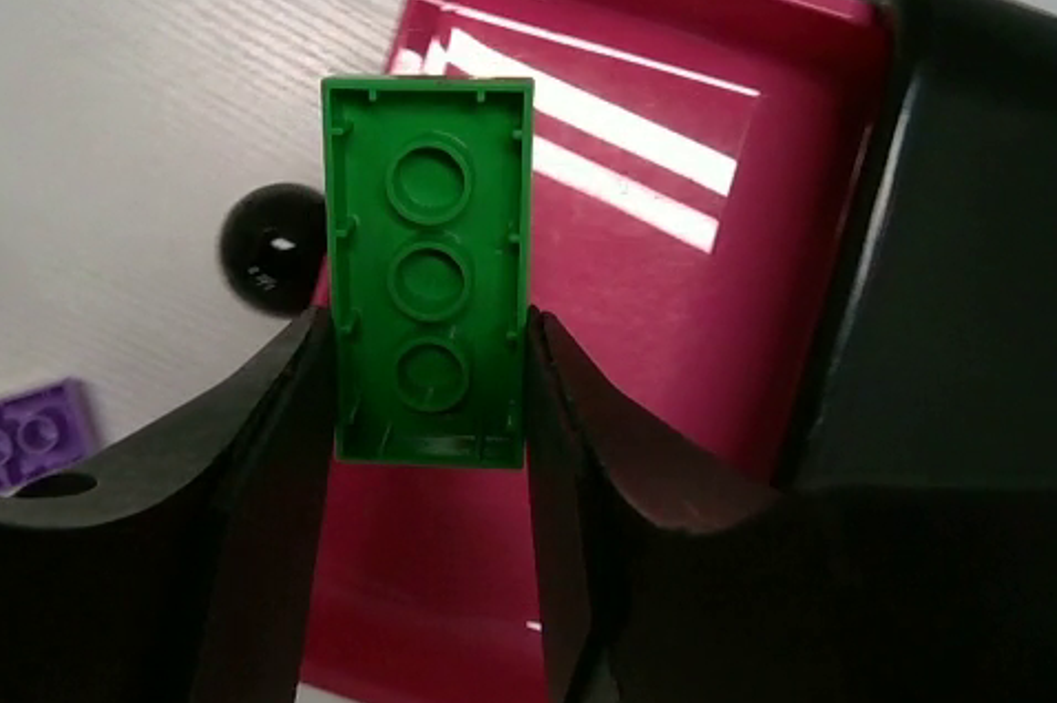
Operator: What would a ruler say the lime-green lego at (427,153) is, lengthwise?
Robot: 61 millimeters
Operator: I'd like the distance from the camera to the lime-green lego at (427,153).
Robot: 133 millimeters
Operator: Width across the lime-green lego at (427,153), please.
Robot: 31 millimeters
